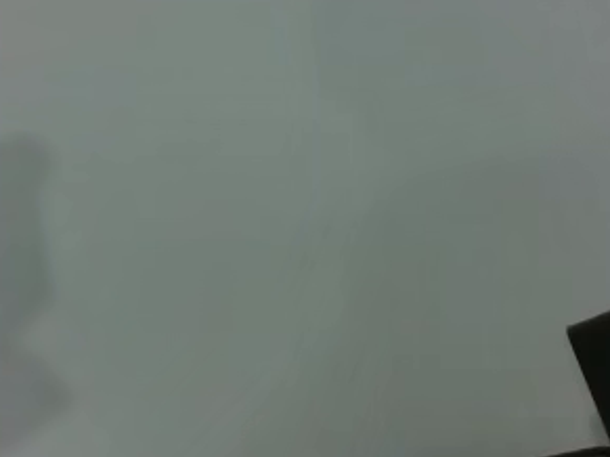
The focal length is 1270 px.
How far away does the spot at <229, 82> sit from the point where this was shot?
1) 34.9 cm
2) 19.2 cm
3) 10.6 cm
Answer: 1) 34.9 cm
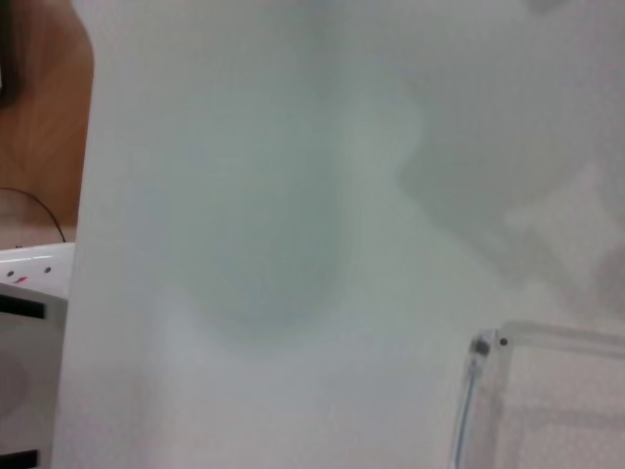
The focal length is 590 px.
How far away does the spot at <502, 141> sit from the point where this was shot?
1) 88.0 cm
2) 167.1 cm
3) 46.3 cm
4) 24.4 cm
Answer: 4) 24.4 cm
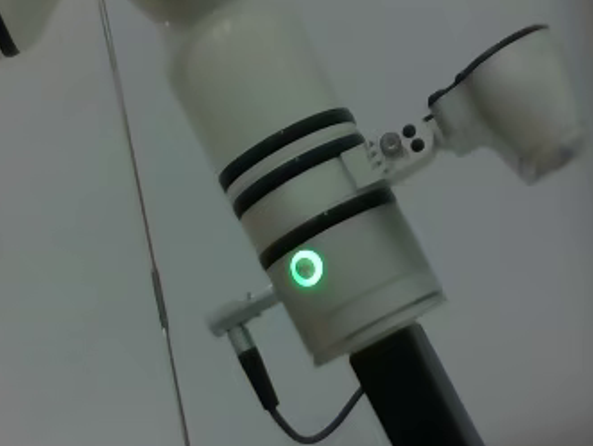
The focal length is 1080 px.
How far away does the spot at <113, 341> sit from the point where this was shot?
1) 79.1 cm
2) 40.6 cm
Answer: 1) 79.1 cm
